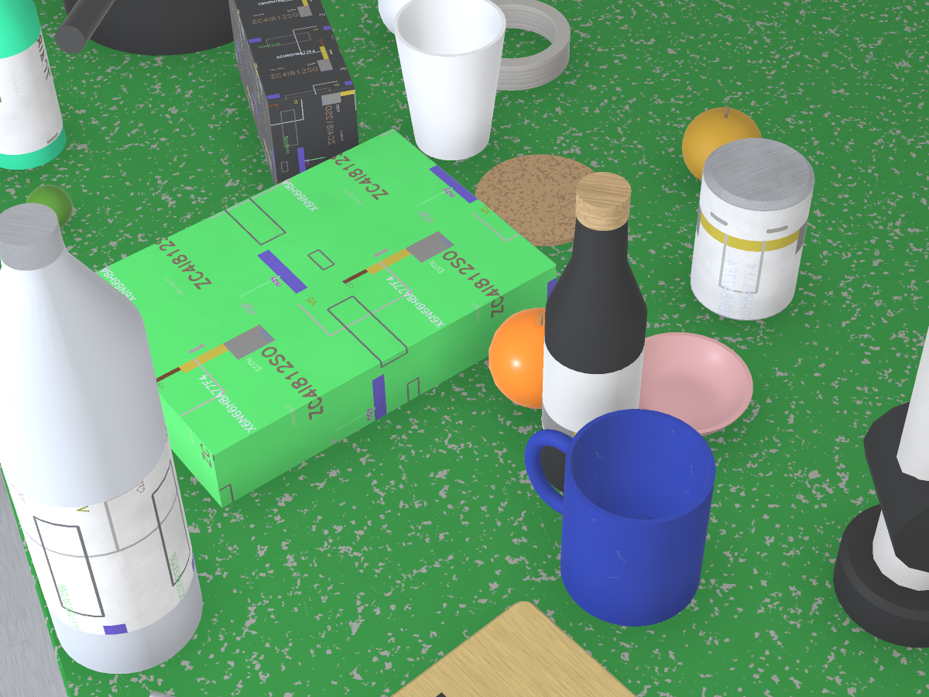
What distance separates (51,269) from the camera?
0.786 m

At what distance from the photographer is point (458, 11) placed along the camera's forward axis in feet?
4.180

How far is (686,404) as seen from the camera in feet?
3.638

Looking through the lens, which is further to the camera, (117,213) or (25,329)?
(117,213)

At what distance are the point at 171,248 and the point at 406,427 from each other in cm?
20.9

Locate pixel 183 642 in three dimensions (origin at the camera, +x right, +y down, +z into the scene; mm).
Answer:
(-166, 173, 982)

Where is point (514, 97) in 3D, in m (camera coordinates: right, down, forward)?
(0.040, -0.203, 1.349)

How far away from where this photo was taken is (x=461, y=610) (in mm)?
1001

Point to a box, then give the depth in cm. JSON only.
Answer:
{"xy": [322, 308], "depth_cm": 110.7}

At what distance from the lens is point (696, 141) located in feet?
4.064

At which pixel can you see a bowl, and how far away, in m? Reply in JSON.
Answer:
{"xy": [694, 380], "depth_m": 1.124}

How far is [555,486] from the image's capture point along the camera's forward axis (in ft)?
3.495

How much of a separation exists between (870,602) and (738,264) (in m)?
0.266

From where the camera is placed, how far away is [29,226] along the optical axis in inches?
30.65

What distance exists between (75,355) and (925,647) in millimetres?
517

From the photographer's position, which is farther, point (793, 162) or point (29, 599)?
point (29, 599)

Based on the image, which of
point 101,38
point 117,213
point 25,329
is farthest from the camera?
point 101,38

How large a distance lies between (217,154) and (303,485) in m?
0.346

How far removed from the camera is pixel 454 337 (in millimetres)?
1109
